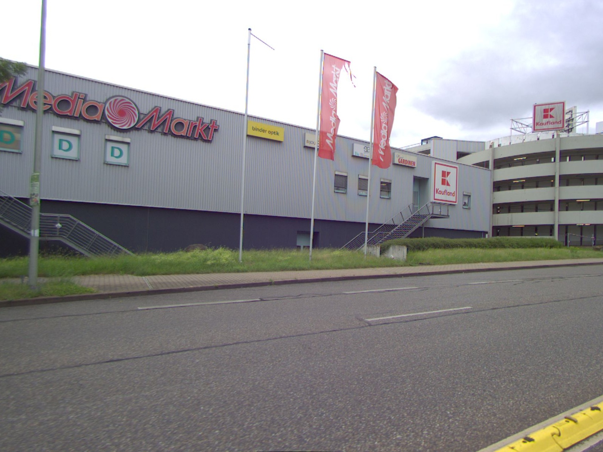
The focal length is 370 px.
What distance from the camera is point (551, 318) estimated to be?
667cm

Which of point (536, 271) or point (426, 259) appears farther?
point (426, 259)

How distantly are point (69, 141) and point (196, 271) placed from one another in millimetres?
13558

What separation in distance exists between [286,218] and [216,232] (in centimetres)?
578

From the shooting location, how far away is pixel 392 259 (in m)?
18.9

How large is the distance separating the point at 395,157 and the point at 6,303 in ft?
104

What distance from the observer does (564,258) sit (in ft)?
80.4

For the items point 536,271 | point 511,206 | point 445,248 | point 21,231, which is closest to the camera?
point 536,271

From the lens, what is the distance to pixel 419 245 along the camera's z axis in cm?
2497

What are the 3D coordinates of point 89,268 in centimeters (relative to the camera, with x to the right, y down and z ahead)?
(-757, 146, 1315)

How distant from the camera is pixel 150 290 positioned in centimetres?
1020

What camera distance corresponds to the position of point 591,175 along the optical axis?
48225 millimetres

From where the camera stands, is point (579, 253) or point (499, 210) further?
point (499, 210)

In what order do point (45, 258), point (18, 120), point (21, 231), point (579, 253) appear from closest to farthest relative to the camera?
point (45, 258) < point (21, 231) < point (18, 120) < point (579, 253)

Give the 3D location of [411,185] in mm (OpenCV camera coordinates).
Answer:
(11338, -3969, 38291)

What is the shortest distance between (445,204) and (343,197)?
10965 millimetres

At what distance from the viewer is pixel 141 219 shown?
922 inches

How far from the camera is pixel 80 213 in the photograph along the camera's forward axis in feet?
70.8

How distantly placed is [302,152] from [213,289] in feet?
67.8

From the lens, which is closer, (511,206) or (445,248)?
(445,248)

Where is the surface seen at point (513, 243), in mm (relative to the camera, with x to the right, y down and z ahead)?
(17786, 1411, 31369)

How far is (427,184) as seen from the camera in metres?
37.9

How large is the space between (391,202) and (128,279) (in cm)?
2767
